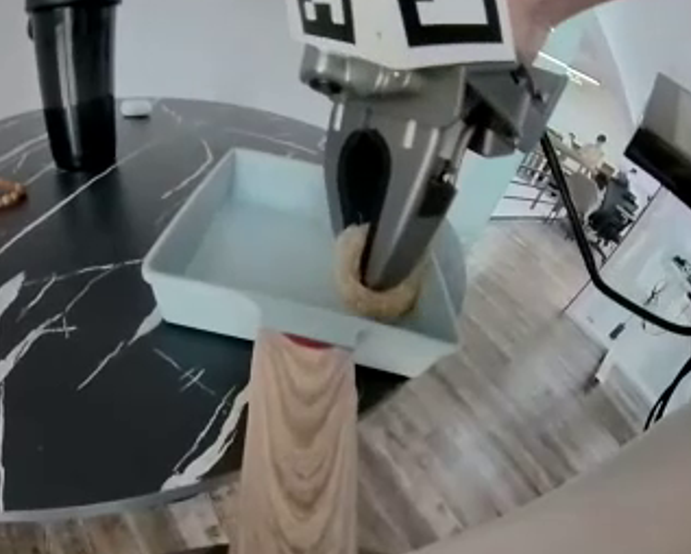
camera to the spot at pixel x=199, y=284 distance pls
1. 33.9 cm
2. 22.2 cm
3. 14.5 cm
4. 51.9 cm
3
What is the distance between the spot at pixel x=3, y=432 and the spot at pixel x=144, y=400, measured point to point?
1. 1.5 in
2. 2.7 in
2
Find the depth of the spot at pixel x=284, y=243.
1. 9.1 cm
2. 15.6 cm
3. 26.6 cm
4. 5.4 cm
3
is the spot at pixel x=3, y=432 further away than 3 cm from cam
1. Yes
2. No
1
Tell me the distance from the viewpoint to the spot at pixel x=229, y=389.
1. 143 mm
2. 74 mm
1
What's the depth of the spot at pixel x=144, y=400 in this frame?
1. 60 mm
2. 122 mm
2
